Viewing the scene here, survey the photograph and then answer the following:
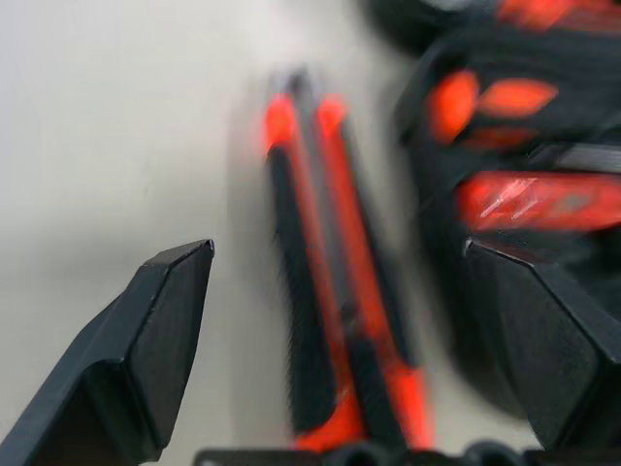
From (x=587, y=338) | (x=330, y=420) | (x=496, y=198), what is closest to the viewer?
(x=587, y=338)

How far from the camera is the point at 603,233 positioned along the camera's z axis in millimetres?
143

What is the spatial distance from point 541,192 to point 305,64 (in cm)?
10.2

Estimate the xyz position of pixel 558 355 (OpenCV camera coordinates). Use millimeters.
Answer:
(45, 22, 68)

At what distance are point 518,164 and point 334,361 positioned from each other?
101mm

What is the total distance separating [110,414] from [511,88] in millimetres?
162

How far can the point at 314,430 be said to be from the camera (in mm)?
101

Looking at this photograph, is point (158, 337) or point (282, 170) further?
point (282, 170)

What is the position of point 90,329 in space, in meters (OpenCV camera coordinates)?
(-0.037, 0.016, 0.064)

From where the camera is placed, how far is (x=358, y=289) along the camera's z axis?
0.378 feet

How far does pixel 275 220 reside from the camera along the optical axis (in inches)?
4.91

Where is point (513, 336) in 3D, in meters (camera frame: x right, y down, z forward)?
(0.044, 0.022, 0.082)

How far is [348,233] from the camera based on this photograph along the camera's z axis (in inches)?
4.80

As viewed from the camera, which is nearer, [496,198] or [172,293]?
[172,293]

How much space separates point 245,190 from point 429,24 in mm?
101

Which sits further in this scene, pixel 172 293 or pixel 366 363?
pixel 366 363

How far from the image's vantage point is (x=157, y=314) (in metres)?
0.07

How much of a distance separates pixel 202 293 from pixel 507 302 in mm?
71

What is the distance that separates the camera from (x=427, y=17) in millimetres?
153

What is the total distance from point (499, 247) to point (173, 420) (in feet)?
0.27

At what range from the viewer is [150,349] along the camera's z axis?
66 mm

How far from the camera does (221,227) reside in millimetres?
127

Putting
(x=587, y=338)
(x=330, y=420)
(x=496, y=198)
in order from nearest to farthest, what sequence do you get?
(x=587, y=338)
(x=330, y=420)
(x=496, y=198)
